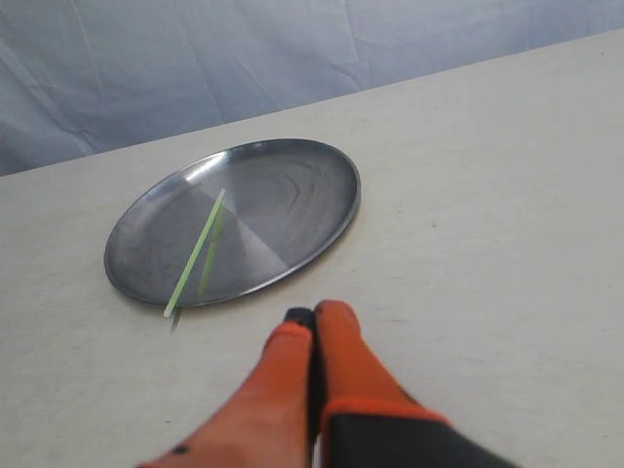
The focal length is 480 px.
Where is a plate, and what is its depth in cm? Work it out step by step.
Location: (293, 190)
Opposite edges: (107, 277), (357, 170)
Span in the image = √((357 − 107)² + (277 − 170)²) = 272 px
Physical span ≈ 25.3 cm
Distance from the camera = focal length × physical span ÷ span in the image = 480 × 25.3 ÷ 272 = 44.6 cm
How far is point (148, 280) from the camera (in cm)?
43.1
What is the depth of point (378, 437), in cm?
6.5
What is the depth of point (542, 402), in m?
0.26
